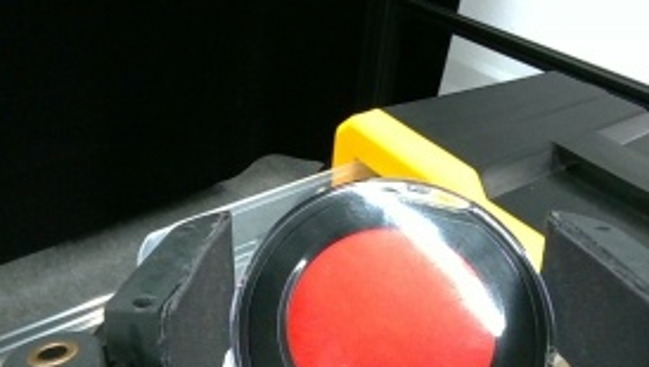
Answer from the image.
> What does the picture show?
A close view of a shiny round object with a red center between two dark gripper jaws, with a yellow part and a dark boxy object behind it.
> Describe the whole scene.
A round, shiny object with a red center and a black ring sits between two dark gripper jaws. Behind it are a bright yellow part, a dark grey boxy object and a clear, flat piece of plastic or glass. The upper left background is almost entirely black, while the upper right corner is bright white.
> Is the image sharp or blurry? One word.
Blurry
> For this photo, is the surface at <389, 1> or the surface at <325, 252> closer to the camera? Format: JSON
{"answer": "surface at <325, 252>"}
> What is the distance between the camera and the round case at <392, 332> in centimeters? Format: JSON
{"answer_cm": 8.7}
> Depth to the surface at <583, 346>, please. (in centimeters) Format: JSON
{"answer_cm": 8.3}
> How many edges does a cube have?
Twelve edges
